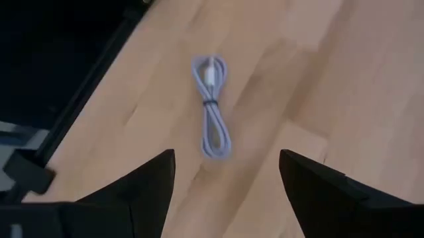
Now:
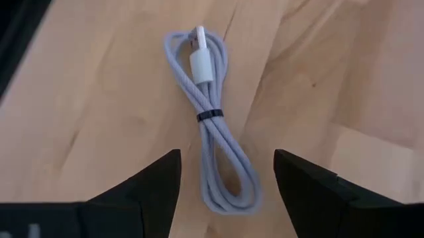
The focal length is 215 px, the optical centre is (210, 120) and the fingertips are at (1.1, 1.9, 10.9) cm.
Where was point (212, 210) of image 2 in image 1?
[204, 155]
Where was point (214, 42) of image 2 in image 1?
[219, 64]
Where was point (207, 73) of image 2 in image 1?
[212, 80]
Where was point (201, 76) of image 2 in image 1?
[208, 81]
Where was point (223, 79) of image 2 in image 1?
[222, 84]
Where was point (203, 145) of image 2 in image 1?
[204, 119]
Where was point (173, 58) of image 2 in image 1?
[195, 71]
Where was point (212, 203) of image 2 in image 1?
[205, 152]
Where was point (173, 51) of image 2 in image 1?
[196, 67]
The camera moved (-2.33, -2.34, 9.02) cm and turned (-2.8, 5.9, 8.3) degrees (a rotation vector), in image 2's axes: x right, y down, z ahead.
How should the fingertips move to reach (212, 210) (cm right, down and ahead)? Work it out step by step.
Same point in image 1: (204, 155)
Lens distortion: small
Corrected for the turn = (204, 155) rotated by (2.8, -5.9, -8.3) degrees = (186, 147)
Disparity in y = 147 - 210 = -63 px
Pixels from centre = 147 - 120 = 27 px
Depth = (focal length · move down - pixels from centre · move ahead) / disparity = (215 · (-2.34) - 27 · 9.02) / (-63) = (-503.1 - 243.54) / (-63) = -746.64 / (-63) = 11.9 cm
Right of the camera = (x - centre x) · depth / focal length = (212 - 210) · 11.9 / 215 = 0.1 cm
Down from the camera = (y - centre y) · depth / focal length = (210 - 120) · 11.9 / 215 = 5.0 cm
From the fingertips = (right, down, depth) - fingertips = (0.1, 5.0, 11.9) - (1.1, 1.9, 10.9) = (-1.0, 3.1, 1.0) cm
Between the fingers? no
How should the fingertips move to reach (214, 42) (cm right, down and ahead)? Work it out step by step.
Same point in image 1: (219, 64)
Lens distortion: small
Corrected for the turn = (219, 64) rotated by (2.8, -5.9, -8.3) degrees = (188, 53)
Disparity in x = 188 - 214 = -26 px
Pixels from centre = 188 - 210 = -22 px
Depth = (focal length · move right - pixels from centre · move ahead) / disparity = (215 · (-2.33) - (-22) · 9.02) / (-26) = (-500.95 - (-198.44)) / (-26) = -302.51 / (-26) = 11.6 cm
Right of the camera = (x - centre x) · depth / focal length = (214 - 210) · 11.6 / 215 = 0.2 cm
Down from the camera = (y - centre y) · depth / focal length = (42 - 120) · 11.6 / 215 = -4.2 cm
From the fingertips = (right, down, depth) - fingertips = (0.2, -4.2, 11.6) - (1.1, 1.9, 10.9) = (-0.9, -6.1, 0.7) cm
Between the fingers? no
